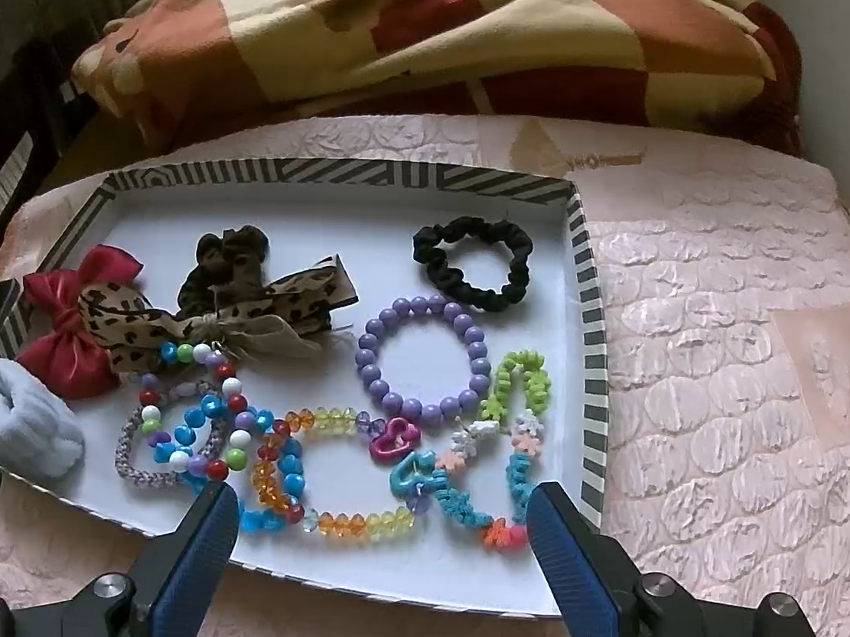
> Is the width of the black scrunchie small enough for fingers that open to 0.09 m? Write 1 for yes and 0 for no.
1
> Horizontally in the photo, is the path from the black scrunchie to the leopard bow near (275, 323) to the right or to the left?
Left.
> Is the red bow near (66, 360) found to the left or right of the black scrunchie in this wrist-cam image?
Left.
